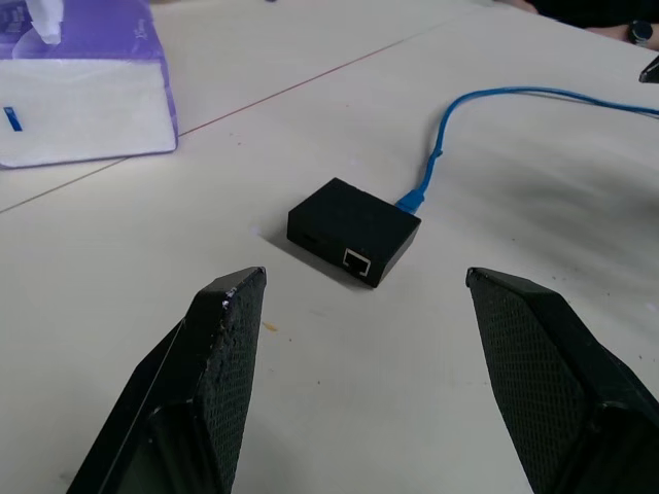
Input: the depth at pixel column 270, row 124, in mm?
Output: 289 mm
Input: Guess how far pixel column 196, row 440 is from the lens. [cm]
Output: 6.0 cm
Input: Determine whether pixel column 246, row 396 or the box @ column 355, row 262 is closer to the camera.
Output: Pixel column 246, row 396
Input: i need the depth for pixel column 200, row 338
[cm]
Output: 6.7 cm
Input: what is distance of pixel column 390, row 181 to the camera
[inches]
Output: 10.0 in
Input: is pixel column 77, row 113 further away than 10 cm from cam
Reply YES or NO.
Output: YES
